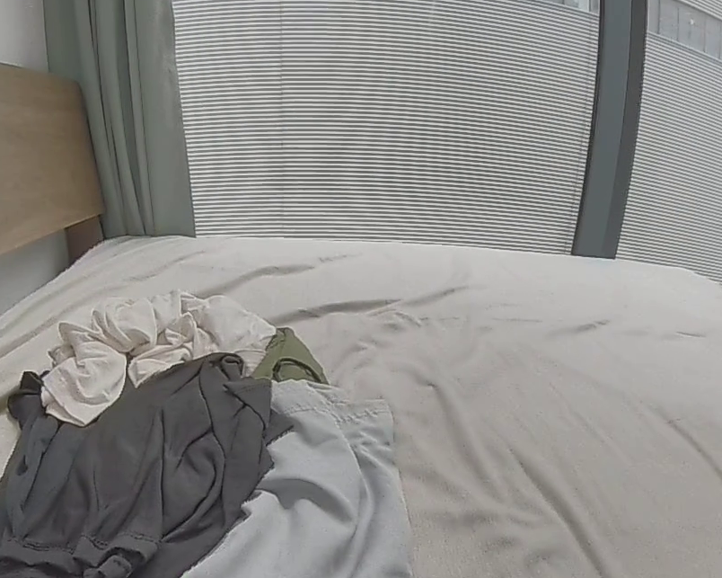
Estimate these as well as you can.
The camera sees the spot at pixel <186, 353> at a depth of 49.7 cm.
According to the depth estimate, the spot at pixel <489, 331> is 72.1 cm from the camera.
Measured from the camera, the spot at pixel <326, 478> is 31.3 cm away.
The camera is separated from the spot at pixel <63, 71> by 114.3 cm.
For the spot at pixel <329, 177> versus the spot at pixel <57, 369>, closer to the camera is the spot at pixel <57, 369>.
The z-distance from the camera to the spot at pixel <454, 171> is 154.5 cm.
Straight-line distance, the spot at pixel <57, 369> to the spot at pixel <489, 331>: 59.5 cm.
